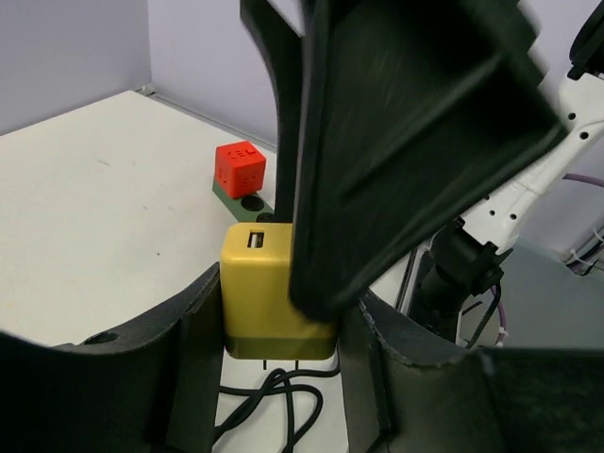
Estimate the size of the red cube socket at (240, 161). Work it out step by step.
Physical span ≈ 8.6 cm
Opposite edges: (240, 142), (240, 196)
Span in the image = 196 - 142 = 54 px
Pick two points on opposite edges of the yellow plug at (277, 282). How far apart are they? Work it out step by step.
Physical span ≈ 4.6 cm
Opposite edges: (275, 223), (280, 358)
Span in the image = sqrt((280 - 275)^2 + (358 - 223)^2) = 135 px
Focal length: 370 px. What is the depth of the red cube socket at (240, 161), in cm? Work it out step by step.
Depth = focal length * physical span / span in the image = 370 * 8.6 / 54 = 58.9 cm
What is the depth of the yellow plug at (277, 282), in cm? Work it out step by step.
Depth = focal length * physical span / span in the image = 370 * 4.6 / 135 = 12.6 cm
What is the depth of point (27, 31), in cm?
58.8
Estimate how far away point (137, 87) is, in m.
0.859
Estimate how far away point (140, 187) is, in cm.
59.9
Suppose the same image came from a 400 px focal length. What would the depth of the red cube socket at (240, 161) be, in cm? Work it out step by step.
Depth = focal length * physical span / span in the image = 400 * 8.6 / 54 = 63.7 cm
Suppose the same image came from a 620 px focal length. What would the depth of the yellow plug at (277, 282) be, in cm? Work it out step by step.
Depth = focal length * physical span / span in the image = 620 * 4.6 / 135 = 21.1 cm
